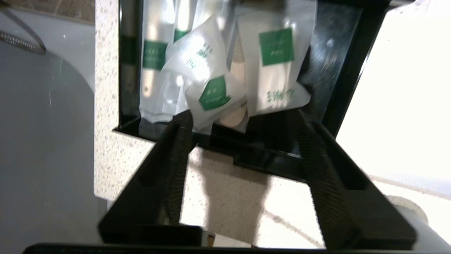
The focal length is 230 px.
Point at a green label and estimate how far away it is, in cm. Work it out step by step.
Pixel: (276, 40)
Opposite edges: (274, 30), (279, 63)
Size in pixels = √((279 - 274)² + (63 - 30)²) = 33 px
Real size ≈ 2.8 cm
Distance = focal length × real size / size in pixels = 230 × 2.8 / 33 = 19.5 cm
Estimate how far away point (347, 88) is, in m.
0.19
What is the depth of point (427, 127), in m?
0.22
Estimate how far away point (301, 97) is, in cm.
21.3
